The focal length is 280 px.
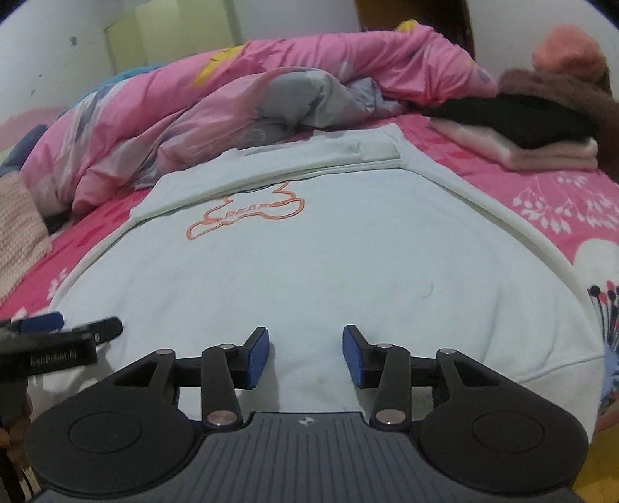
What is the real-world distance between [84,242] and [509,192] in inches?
25.47

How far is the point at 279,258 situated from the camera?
0.228 meters

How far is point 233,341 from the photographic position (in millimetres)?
168

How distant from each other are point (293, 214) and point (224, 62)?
19.55 inches

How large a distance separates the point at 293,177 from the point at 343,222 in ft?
0.482

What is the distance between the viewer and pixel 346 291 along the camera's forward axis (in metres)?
0.184

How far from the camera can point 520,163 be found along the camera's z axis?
0.282 meters

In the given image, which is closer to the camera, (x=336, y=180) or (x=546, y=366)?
(x=546, y=366)

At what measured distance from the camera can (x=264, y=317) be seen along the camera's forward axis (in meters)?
0.180

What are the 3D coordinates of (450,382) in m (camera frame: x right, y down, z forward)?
(0.040, 0.032, 0.068)

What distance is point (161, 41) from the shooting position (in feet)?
4.976

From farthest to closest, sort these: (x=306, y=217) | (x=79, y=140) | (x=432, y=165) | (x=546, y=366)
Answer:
(x=79, y=140) → (x=432, y=165) → (x=306, y=217) → (x=546, y=366)

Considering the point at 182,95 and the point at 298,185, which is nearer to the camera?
the point at 298,185

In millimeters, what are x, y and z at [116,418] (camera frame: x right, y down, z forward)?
(-43, 35, 49)

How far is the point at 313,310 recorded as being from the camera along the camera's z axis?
17.6 cm

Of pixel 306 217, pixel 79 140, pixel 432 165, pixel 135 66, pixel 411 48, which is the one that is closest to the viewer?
pixel 306 217

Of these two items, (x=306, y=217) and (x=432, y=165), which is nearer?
(x=306, y=217)

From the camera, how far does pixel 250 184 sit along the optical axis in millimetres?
378

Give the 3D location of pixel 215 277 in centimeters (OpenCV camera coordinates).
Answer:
(-7.3, 1.0, 22.4)

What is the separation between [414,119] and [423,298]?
21.90 inches

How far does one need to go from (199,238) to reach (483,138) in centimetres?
40.0

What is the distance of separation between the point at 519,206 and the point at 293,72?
45.8 centimetres

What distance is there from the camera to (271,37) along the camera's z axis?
6.310ft
